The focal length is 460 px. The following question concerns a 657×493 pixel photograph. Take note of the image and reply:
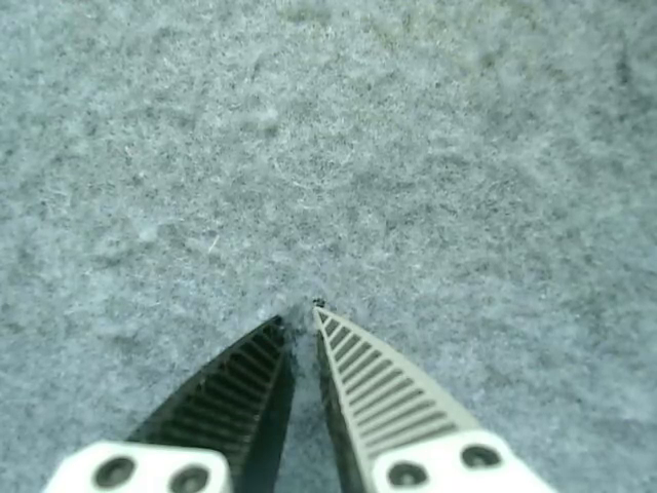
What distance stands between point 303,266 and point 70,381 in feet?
0.252

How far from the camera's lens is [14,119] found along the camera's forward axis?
5.71 inches

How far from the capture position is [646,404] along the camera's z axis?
12.5cm

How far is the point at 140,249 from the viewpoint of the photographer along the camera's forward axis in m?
0.139

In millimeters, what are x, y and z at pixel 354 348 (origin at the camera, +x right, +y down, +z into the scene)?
(6, 24, 108)

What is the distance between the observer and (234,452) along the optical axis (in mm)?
81

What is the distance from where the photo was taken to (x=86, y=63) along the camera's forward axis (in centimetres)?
14.5

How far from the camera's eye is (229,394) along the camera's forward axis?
9.6 cm

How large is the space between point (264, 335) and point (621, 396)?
0.320ft

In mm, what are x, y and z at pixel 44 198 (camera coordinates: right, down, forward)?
(-86, -14, 142)

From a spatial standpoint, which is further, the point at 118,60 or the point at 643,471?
the point at 118,60

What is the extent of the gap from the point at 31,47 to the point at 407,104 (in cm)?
11.9

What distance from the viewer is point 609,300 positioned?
0.420ft

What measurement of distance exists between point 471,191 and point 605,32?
0.196 feet

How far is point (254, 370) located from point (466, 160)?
82 mm

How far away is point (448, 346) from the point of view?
0.130 meters

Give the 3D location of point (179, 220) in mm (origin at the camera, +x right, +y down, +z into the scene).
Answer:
(-44, -8, 139)

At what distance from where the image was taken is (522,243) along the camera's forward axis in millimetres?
131

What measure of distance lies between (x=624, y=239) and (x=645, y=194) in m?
0.014
